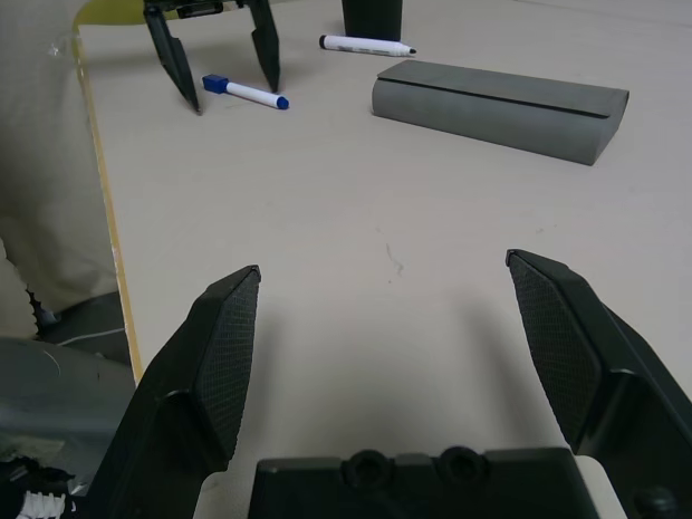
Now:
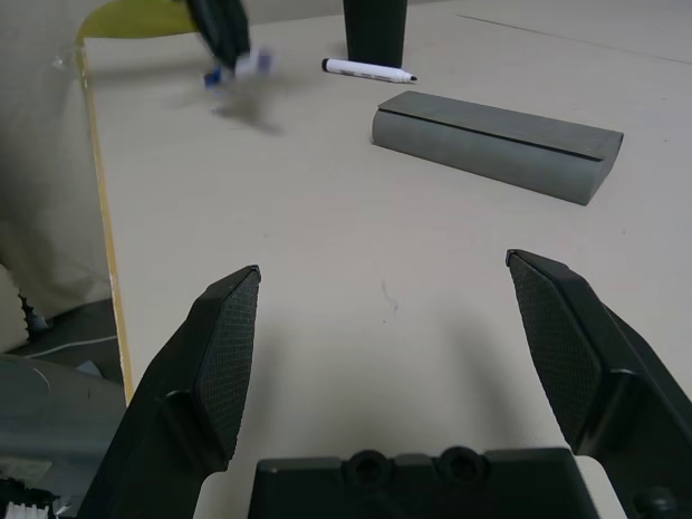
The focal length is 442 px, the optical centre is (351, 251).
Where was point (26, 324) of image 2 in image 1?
[35, 318]
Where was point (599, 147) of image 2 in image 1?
[605, 105]
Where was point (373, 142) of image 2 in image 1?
[373, 112]
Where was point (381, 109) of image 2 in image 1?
[380, 78]
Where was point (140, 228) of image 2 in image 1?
[141, 202]
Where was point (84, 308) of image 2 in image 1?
[91, 301]
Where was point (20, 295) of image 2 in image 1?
[28, 290]
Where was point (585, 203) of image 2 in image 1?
[591, 163]
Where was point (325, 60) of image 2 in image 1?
[322, 37]
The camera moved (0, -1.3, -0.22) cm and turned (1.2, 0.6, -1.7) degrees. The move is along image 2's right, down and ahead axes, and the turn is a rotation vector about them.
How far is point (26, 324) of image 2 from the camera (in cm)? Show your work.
In image 1: (35, 318)
Lens distortion: small
Corrected for the turn = (35, 318) rotated by (-1.2, -0.6, 1.7) degrees = (25, 318)
Shift in y = 318 - 324 = -6 px, too small to triangulate
Depth: about 108.7 cm
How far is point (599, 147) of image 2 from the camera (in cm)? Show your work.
In image 1: (605, 105)
Lens distortion: small
Corrected for the turn = (605, 105) rotated by (-1.2, -0.6, 1.7) degrees = (601, 123)
Shift in y = 123 - 147 = -24 px
Pixels from centre = 123 - 251 = -128 px
Depth = (focal length * move down - pixels from centre * move ahead) / shift = (442 * (-1.3) - (-128) * (-0.22)) / (-24) = (-574.6 - 28.16) / (-24) = -602.76 / (-24) = 25.1 cm
